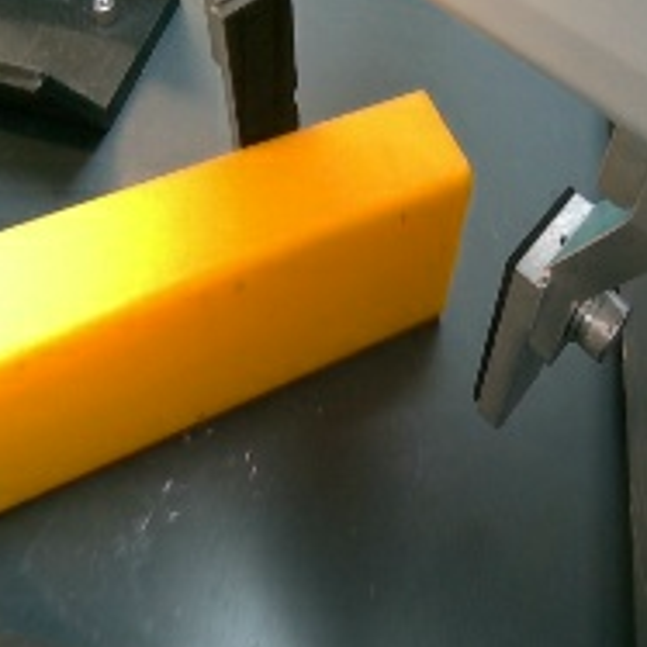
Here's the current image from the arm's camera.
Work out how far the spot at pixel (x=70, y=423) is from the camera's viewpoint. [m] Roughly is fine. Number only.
0.14
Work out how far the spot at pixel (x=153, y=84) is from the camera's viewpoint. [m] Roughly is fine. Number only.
0.25
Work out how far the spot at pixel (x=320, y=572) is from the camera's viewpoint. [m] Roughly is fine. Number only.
0.15
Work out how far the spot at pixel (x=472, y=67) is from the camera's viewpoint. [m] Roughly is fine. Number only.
0.25
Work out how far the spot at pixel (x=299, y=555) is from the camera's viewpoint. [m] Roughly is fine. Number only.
0.15
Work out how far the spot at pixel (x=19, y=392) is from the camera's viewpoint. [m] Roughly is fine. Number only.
0.13
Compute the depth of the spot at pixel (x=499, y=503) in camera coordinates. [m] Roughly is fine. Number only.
0.16
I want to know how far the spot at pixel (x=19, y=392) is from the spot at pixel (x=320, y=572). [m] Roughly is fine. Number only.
0.08
